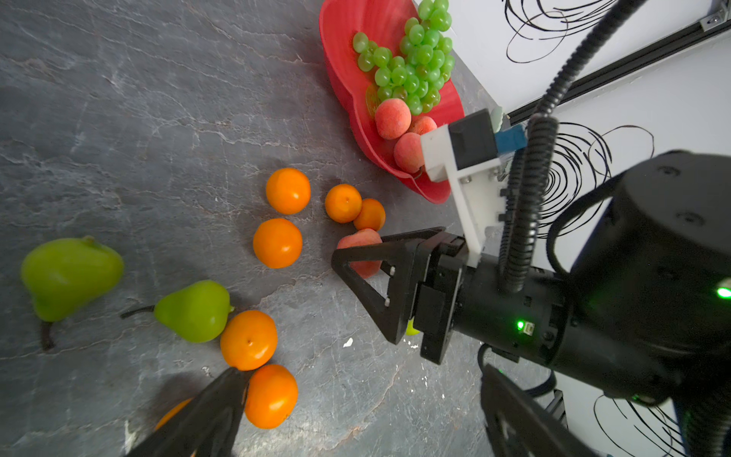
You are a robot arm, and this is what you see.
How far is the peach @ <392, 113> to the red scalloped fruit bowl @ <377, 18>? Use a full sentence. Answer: The distance from the peach @ <392, 113> to the red scalloped fruit bowl @ <377, 18> is 124 mm.
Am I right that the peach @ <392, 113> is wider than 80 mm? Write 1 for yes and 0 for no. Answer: 0
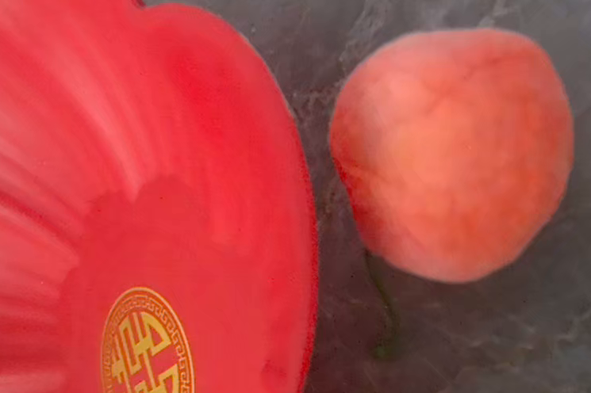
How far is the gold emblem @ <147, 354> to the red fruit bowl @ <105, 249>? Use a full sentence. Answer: The distance from the gold emblem @ <147, 354> to the red fruit bowl @ <105, 249> is 44 mm.
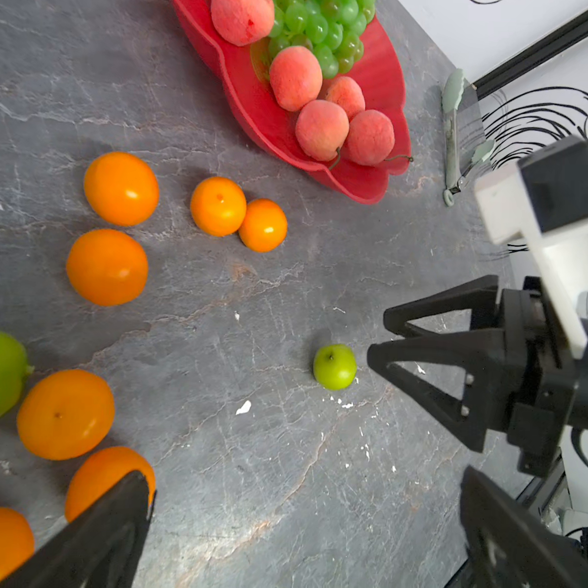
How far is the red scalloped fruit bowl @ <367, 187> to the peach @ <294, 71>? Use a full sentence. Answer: The distance from the red scalloped fruit bowl @ <367, 187> to the peach @ <294, 71> is 98 mm.
